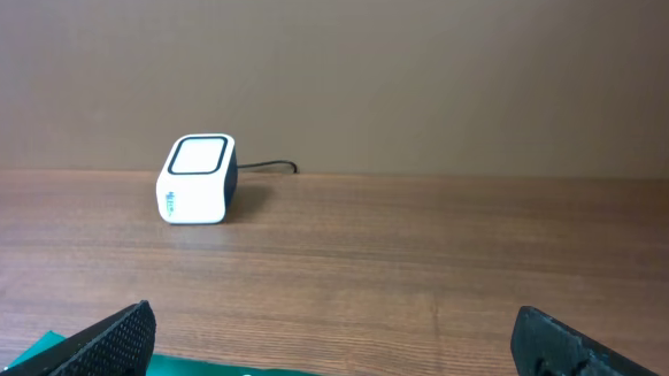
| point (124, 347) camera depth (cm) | 8.2 |
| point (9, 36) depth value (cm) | 58.0 |
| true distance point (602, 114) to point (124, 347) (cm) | 67.1 |
